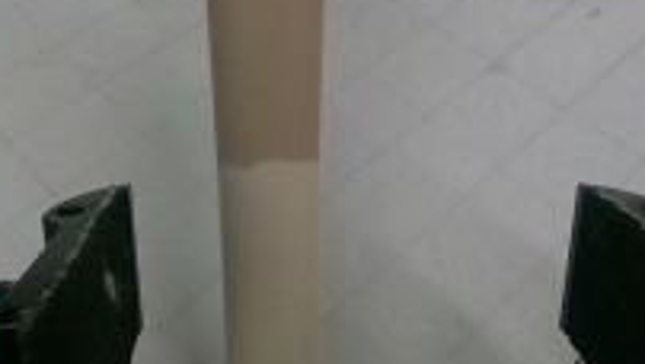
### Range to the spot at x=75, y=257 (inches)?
Roughly 3in

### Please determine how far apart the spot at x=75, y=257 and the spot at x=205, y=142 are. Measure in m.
Roughly 0.08m

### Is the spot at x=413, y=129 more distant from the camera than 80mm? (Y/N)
Y

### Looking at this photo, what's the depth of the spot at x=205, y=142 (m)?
Roughly 0.15m

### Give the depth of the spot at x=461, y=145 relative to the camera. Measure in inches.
Roughly 6in

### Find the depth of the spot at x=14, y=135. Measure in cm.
Roughly 15cm

